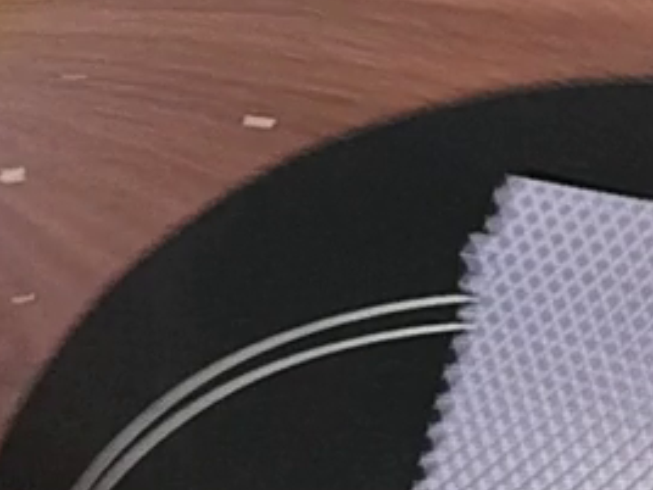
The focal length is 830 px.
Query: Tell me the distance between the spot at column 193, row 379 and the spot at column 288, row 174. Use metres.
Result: About 0.060 m
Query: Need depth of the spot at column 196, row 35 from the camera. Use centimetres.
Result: About 26.1 cm
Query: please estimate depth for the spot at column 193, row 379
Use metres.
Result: About 0.221 m
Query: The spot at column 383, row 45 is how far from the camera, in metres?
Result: About 0.209 m
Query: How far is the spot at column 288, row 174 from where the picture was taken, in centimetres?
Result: About 21.6 cm
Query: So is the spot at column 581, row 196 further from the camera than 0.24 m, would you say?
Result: No
